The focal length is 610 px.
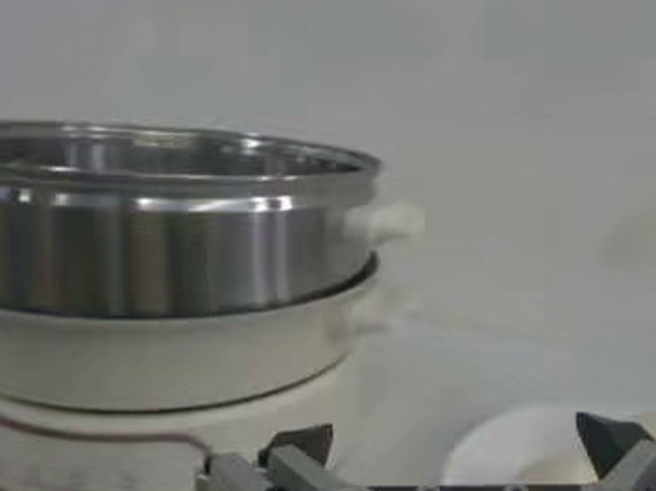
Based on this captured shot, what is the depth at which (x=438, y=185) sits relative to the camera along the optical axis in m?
0.70

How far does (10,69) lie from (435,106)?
0.54 m

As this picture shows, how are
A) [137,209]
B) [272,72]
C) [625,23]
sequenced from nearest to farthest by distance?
[137,209] → [625,23] → [272,72]

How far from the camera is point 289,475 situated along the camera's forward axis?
0.17 metres

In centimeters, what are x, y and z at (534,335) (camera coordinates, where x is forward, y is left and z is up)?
(68.2, -24.3, -10.5)

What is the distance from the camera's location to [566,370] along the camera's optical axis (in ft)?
2.23

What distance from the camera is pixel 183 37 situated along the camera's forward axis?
772 millimetres

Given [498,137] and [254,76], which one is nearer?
[498,137]

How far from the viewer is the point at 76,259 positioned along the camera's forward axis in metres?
0.31

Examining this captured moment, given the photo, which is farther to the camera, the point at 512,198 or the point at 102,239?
the point at 512,198

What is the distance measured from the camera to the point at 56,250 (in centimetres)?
31.2

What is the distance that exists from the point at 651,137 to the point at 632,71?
0.239ft

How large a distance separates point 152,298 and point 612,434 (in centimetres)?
22.9

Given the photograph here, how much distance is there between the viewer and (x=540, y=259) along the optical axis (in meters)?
0.67

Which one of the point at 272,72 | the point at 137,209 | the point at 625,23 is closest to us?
the point at 137,209

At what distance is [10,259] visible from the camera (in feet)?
1.03

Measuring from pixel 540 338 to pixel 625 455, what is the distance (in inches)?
21.34

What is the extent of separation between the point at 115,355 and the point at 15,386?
0.06 m

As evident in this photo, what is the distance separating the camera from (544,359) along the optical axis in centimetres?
68.5

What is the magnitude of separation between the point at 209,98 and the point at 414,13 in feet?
0.88

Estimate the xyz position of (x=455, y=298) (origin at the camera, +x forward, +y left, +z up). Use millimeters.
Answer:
(706, -152, -62)

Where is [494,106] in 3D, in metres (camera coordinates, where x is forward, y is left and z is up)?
(0.669, -0.186, 0.155)
